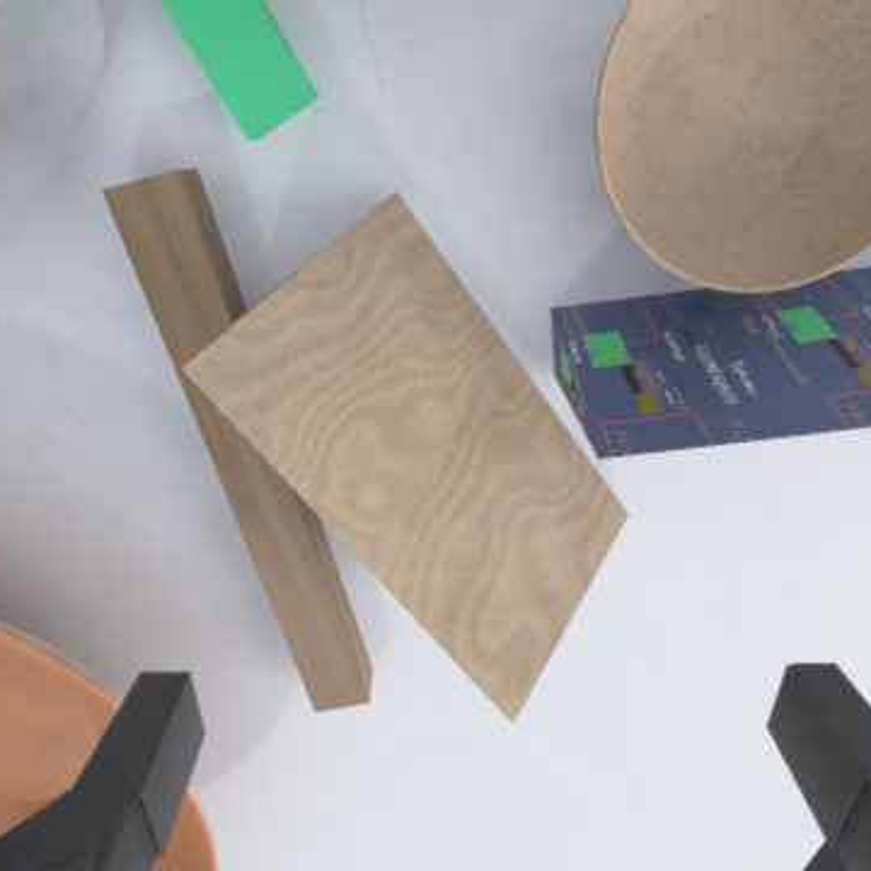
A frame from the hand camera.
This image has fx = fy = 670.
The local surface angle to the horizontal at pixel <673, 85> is 0°.
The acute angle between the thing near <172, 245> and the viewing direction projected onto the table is 13°.
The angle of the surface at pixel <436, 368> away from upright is 43°.
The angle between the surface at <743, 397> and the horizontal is 70°.
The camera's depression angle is 67°.
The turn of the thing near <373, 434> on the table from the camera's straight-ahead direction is 36°.
